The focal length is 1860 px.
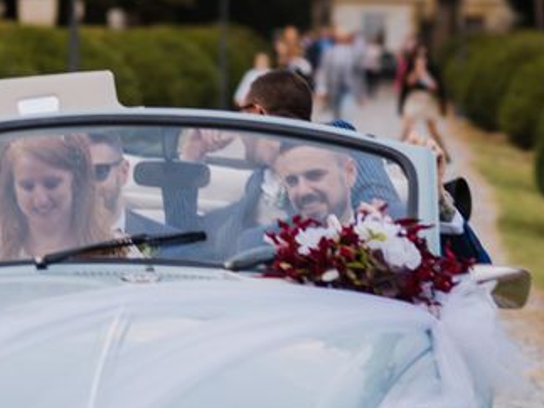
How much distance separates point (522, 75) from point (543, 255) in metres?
18.6

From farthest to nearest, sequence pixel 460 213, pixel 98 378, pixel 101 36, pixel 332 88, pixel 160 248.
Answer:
pixel 332 88
pixel 101 36
pixel 460 213
pixel 160 248
pixel 98 378

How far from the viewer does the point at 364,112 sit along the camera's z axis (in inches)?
1845

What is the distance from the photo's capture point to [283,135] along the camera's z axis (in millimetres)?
5328

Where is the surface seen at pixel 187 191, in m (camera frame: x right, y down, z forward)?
(-0.24, -0.04, 5.24)

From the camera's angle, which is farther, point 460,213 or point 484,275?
point 460,213

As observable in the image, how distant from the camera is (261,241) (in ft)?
17.1

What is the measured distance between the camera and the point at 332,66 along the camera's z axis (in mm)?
40851

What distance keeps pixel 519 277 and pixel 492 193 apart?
64.9 feet

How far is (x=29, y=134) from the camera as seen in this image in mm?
5305

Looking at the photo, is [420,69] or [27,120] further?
[420,69]

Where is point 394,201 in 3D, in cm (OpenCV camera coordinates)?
(35, -1, 539)

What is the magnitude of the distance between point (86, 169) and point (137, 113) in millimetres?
223

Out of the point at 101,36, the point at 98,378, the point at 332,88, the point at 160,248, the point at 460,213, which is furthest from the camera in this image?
the point at 332,88

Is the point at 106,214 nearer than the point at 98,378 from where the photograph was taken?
No

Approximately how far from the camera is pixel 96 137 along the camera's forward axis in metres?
5.33

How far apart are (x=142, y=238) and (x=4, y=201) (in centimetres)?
43

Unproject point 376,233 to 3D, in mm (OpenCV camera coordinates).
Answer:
(284, 81, 5089)

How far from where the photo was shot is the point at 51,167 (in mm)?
5246

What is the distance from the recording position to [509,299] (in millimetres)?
5956

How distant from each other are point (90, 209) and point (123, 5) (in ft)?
143

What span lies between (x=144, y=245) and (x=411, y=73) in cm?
1958

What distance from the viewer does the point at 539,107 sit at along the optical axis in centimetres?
3420
